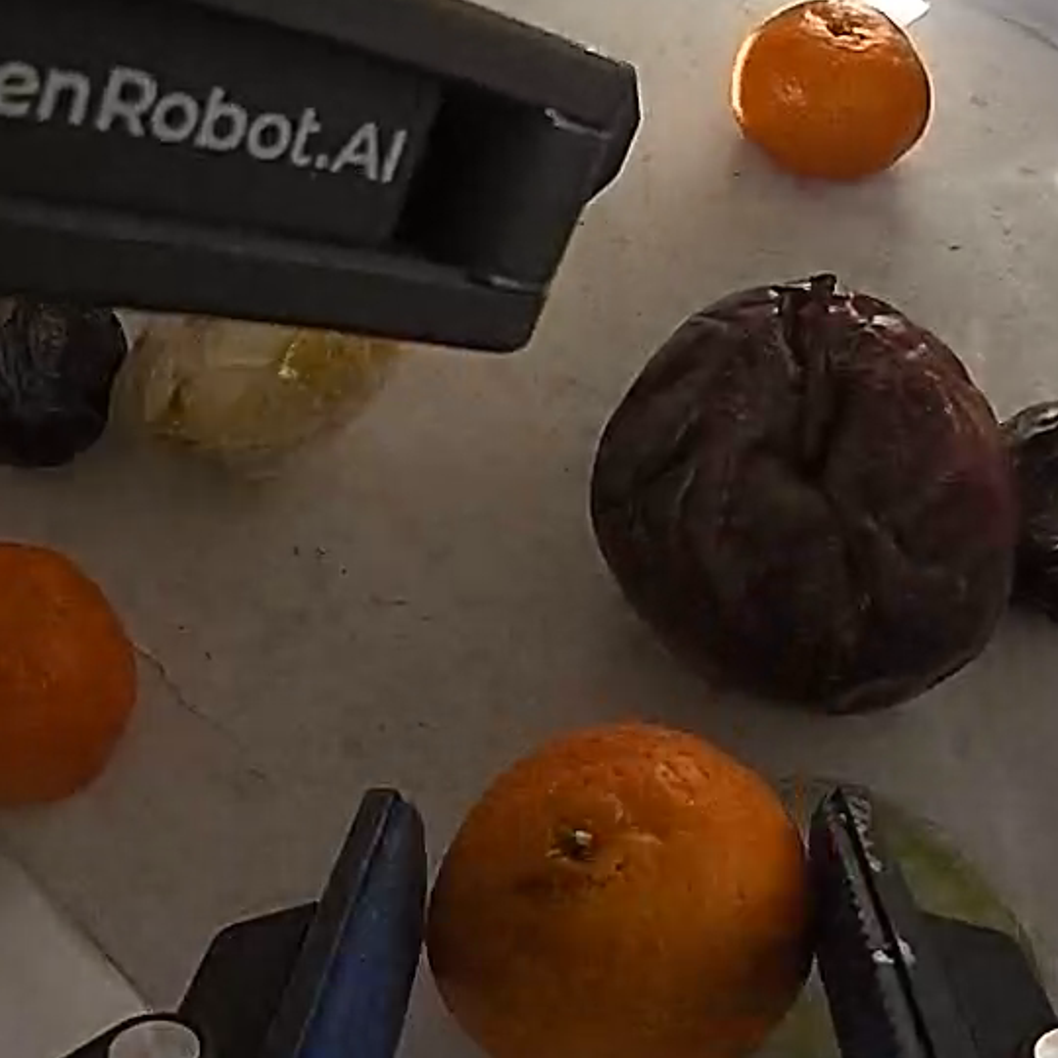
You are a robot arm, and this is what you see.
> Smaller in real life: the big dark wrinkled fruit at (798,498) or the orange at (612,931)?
the orange
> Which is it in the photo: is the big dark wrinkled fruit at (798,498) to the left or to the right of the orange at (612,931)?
right
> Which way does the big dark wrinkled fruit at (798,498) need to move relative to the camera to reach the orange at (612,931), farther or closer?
closer
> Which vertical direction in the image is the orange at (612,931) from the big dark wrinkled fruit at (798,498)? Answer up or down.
down
